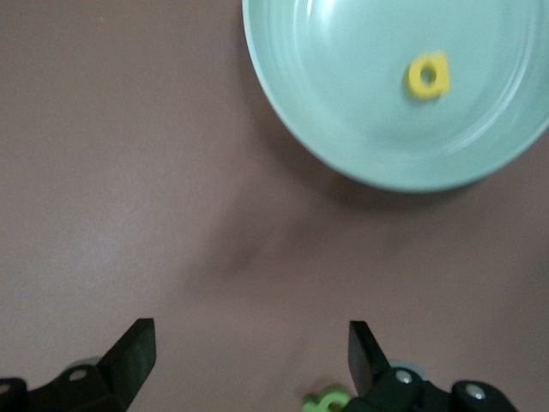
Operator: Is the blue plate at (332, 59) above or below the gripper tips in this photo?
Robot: In the photo, the blue plate at (332, 59) is above the gripper tips.
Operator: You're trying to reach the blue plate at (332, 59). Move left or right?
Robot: It's right for the blue plate at (332, 59).
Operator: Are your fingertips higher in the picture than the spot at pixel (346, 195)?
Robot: No.
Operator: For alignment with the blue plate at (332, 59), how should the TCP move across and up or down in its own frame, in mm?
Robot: Go 45 mm right and 144 mm up.
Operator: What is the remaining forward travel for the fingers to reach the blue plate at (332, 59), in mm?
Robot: Approx. 52 mm.
